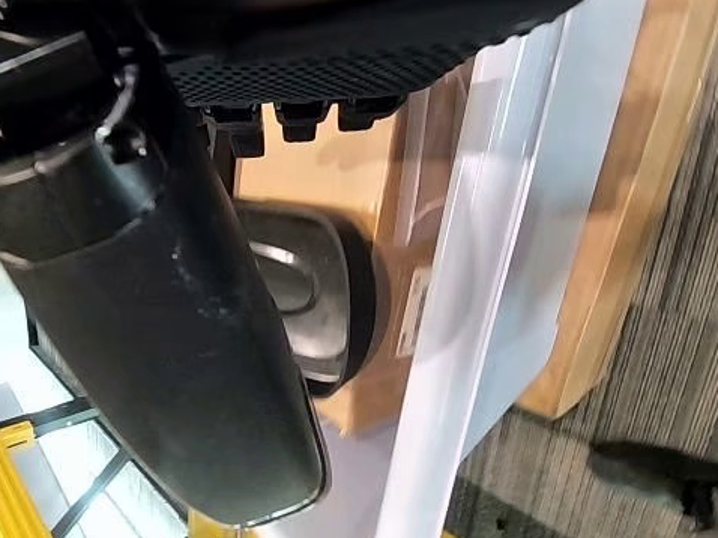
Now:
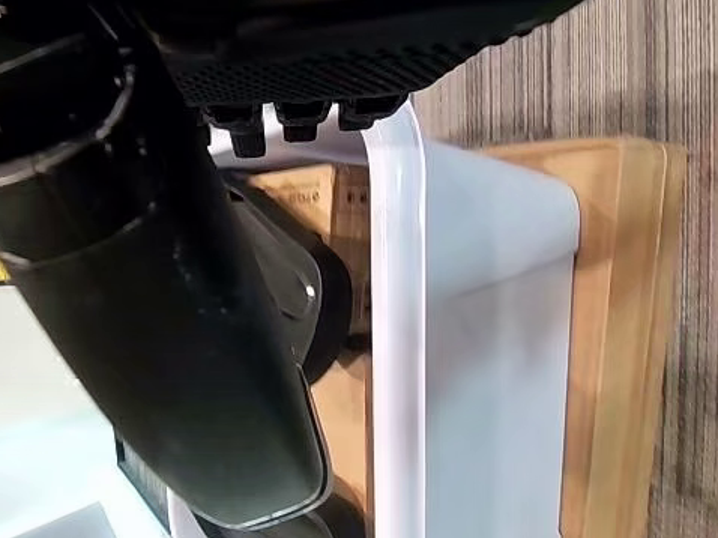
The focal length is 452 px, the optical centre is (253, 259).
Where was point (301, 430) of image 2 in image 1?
on the gripper
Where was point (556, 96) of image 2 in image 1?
out of view
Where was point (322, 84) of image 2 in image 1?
on the gripper
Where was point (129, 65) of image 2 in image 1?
on the gripper
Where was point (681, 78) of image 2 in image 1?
out of view
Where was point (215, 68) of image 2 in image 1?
on the gripper
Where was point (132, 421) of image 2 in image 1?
on the gripper
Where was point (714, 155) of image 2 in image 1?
out of view
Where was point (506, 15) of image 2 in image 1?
on the gripper
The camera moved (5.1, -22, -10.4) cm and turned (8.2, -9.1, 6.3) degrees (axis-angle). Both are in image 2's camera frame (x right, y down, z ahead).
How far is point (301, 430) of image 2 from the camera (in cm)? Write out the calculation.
In image 1: it moves with the camera, so can't triangulate
Depth by eye ≈ 8.8 cm
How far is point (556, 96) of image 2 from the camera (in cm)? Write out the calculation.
In image 1: out of view, so can't triangulate
Depth by eye ≈ 65.1 cm
